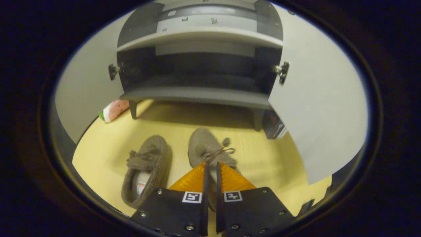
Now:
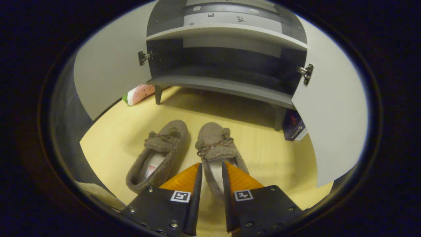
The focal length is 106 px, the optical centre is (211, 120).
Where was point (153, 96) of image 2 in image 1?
[128, 111]
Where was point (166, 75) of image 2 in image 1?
[139, 88]
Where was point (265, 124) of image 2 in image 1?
[245, 126]
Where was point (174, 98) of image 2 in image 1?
[149, 110]
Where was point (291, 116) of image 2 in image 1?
[270, 116]
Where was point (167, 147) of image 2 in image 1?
[149, 165]
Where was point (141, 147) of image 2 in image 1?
[125, 167]
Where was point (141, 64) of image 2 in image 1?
[112, 78]
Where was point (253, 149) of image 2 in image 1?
[236, 154]
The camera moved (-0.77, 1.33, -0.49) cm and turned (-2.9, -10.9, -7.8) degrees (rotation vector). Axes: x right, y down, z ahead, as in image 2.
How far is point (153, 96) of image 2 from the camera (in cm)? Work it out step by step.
In image 1: (128, 111)
Lens distortion: too large to triangulate
Estimated depth ~ 45.3 cm
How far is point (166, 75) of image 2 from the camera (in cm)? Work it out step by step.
In image 1: (139, 88)
Lens distortion: too large to triangulate
Estimated depth ~ 34.8 cm
